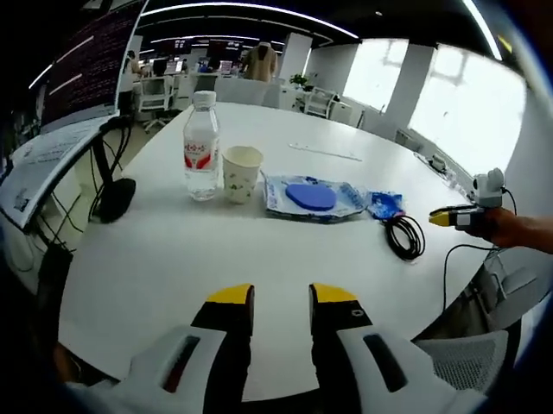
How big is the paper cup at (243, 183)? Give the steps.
True span ≈ 9.6 cm
Opposite edges: (243, 147), (243, 203)
Span in pixels = 203 − 147 = 56 px
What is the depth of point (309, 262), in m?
0.25
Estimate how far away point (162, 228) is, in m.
0.23
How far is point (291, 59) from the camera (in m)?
4.15
